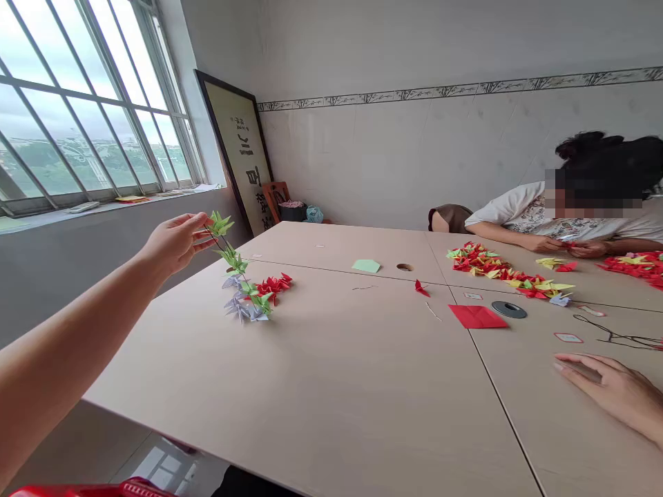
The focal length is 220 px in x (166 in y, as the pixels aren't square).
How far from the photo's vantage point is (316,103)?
67.62 inches

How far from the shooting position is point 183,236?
27.5 cm

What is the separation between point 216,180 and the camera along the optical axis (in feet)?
5.451

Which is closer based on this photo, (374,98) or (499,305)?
(499,305)

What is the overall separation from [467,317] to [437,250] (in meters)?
0.446

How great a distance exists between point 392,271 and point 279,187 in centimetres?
190.1

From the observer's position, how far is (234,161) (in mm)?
1583

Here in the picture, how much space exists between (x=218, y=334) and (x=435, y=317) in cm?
46.5

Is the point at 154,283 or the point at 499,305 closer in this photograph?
the point at 154,283

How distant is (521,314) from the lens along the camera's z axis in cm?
54.4

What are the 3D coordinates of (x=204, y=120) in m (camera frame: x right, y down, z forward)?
(-0.824, -1.099, 1.333)

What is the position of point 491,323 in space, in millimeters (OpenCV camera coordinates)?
(338, 213, 499)

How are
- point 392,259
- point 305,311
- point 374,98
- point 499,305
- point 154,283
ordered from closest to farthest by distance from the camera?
point 154,283 → point 305,311 → point 499,305 → point 392,259 → point 374,98

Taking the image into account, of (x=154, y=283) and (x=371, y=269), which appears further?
(x=371, y=269)

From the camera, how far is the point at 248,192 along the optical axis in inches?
71.30

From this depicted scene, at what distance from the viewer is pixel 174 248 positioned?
0.866 feet

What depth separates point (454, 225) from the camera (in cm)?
118.1

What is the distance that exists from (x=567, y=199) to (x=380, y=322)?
3.246ft

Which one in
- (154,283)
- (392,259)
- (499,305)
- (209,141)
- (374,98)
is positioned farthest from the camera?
(374,98)

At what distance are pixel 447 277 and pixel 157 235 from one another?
724 millimetres

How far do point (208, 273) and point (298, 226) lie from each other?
1.691ft

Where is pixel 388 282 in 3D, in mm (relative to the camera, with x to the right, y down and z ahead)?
(157, 127, 633)

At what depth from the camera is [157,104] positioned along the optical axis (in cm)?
117.5
